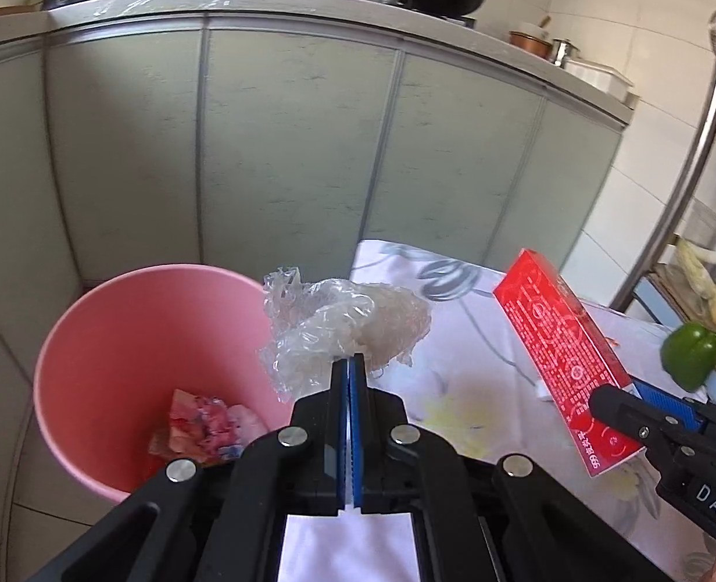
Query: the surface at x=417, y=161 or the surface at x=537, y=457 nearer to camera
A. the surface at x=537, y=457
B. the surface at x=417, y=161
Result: A.
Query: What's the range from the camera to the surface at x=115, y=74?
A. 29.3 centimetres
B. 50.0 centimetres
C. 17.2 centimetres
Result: B.
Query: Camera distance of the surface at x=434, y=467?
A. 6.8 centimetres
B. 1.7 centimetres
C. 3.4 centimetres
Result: A.
